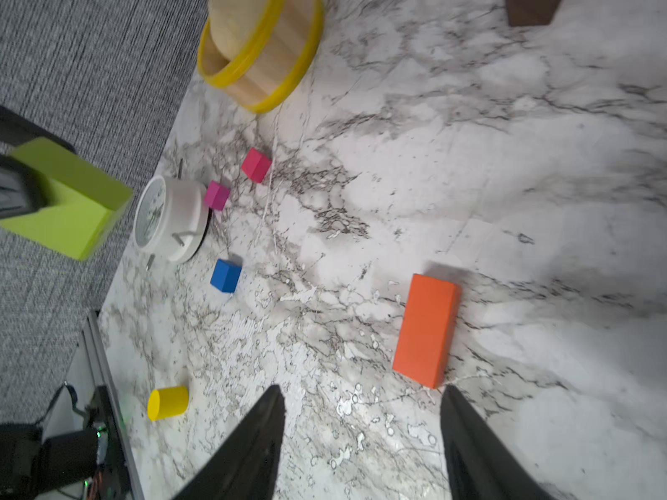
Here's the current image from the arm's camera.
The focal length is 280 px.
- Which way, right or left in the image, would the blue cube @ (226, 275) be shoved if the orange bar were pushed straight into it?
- left
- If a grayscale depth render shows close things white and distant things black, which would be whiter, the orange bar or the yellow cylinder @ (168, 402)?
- the orange bar
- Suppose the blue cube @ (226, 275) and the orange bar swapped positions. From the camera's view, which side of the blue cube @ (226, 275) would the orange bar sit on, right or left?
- left
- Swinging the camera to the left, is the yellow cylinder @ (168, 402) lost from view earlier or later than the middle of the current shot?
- later
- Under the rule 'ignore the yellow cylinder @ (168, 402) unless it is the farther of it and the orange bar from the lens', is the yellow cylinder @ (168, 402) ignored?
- no
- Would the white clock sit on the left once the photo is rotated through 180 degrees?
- no
